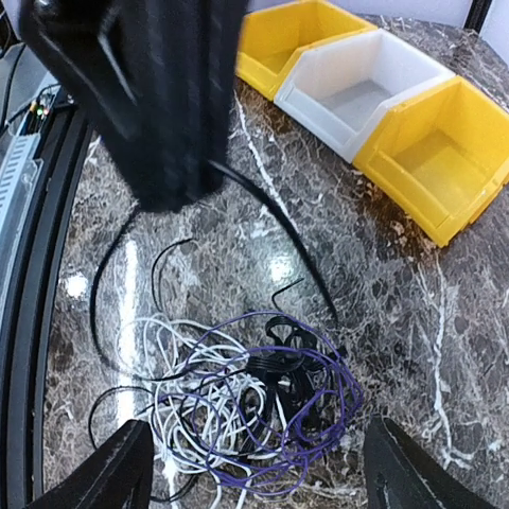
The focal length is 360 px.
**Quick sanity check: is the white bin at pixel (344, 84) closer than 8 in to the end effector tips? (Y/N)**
N

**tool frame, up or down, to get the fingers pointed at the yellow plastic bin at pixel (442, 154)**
Go up.

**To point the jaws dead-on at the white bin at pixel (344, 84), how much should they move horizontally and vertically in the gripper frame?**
Shift 4.3 in to the right and 4.1 in up.

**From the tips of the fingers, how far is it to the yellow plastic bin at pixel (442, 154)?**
15.8 in, roughly.

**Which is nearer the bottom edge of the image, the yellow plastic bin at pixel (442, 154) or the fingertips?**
The fingertips are closer to the bottom edge than the yellow plastic bin at pixel (442, 154).

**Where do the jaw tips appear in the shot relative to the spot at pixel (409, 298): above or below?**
In the shot, the jaw tips are below the spot at pixel (409, 298).

